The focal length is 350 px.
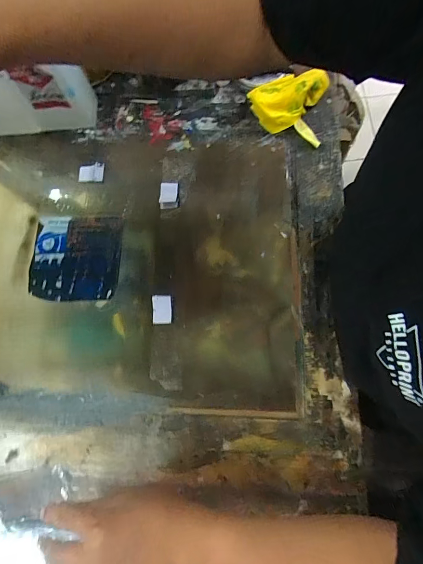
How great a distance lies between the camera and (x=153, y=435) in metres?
0.467

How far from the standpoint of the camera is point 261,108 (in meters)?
0.529

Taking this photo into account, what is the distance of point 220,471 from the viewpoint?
452 mm

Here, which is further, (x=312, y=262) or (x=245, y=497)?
(x=312, y=262)

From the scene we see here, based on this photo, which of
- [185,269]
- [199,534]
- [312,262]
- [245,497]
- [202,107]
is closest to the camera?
[199,534]

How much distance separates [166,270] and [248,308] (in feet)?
1.931

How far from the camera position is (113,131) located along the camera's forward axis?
0.578 metres

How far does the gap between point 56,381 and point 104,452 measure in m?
0.800

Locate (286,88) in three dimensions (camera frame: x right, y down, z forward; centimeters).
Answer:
(11.7, -30.0, 52.1)

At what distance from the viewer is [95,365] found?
123.7 centimetres

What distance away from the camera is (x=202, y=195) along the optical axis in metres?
0.540

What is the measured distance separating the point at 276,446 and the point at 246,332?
0.206m

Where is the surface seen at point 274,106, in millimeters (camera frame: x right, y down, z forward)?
(98, -275, 528)

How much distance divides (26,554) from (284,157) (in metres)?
0.622

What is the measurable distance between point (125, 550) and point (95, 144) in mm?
546

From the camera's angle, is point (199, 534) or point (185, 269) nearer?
point (199, 534)

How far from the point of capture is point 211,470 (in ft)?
1.487

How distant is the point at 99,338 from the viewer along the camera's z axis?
4.025ft

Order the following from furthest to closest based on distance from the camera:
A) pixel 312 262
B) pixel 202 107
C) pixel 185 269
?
pixel 185 269, pixel 202 107, pixel 312 262

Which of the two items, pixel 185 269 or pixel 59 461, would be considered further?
pixel 185 269

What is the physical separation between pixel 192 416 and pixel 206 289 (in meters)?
0.765

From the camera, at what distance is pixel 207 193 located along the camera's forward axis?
540 millimetres

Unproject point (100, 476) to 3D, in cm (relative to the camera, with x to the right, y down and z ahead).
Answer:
(-14.1, 24.7, 46.2)
